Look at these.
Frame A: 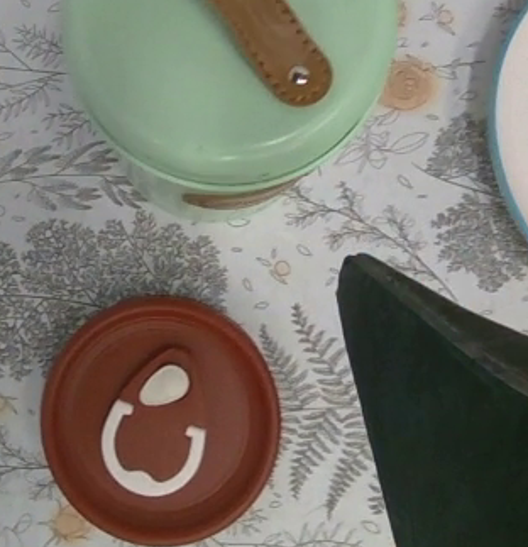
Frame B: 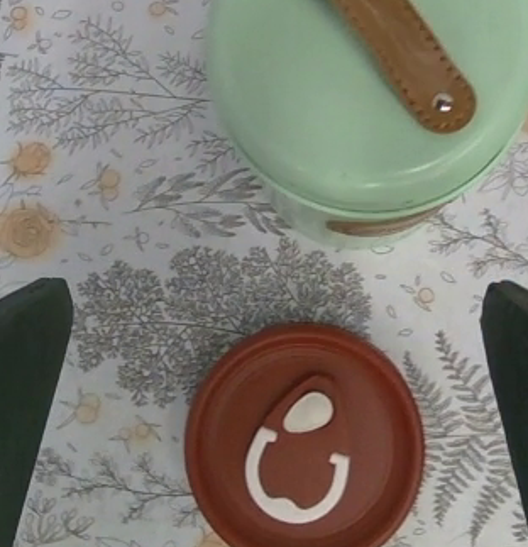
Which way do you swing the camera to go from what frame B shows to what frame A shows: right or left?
Right

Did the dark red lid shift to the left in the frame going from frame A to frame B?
No

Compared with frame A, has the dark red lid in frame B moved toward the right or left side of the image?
Right

